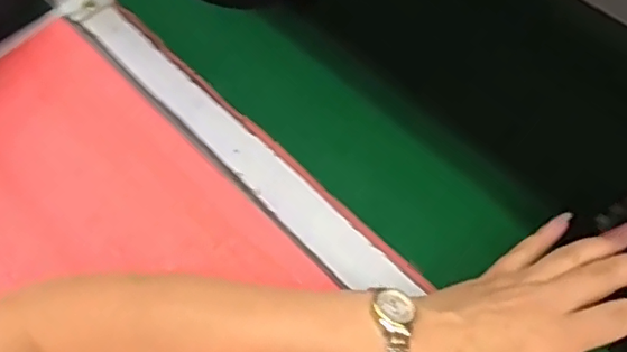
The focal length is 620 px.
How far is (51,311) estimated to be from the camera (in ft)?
1.078

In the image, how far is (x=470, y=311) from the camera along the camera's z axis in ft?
1.192

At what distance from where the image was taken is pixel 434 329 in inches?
14.12

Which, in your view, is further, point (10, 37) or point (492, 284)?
point (10, 37)

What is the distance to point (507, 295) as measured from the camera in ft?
1.216

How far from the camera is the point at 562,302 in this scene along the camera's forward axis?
363 mm

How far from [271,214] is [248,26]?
214 millimetres

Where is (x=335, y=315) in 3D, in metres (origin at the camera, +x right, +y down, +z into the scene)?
(0.012, 0.078, 0.356)

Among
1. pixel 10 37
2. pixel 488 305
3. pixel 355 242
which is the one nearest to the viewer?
pixel 488 305

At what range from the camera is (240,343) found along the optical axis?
0.348 m

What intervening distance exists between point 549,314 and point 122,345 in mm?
234

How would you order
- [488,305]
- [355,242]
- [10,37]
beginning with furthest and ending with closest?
[10,37] > [355,242] > [488,305]

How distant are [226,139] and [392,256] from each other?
0.157 m

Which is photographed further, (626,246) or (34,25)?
(34,25)

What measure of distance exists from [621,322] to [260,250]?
0.709 ft

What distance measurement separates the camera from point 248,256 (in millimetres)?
428

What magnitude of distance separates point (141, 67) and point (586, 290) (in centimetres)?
35.9

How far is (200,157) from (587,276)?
0.880 ft

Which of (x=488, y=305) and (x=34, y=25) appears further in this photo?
(x=34, y=25)

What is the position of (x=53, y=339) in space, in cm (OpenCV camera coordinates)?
(-13.8, 8.7, 32.2)

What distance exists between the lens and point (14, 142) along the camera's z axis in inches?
18.31

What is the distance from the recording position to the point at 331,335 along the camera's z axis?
35.1 cm

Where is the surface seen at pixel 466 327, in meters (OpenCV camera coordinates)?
(0.083, 0.083, 0.357)
